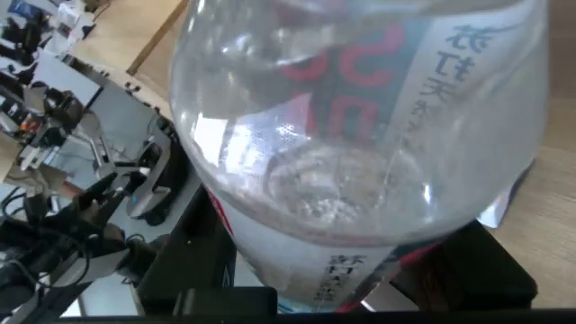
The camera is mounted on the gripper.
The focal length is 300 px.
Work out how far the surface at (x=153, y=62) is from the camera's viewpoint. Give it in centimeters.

69.3 cm

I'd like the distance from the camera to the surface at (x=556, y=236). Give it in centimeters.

31.8 cm

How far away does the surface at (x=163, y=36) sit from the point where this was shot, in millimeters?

687 mm

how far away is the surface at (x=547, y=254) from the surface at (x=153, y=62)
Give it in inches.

30.8 in

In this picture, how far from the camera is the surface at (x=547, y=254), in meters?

0.315 m

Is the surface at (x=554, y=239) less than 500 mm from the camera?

Yep

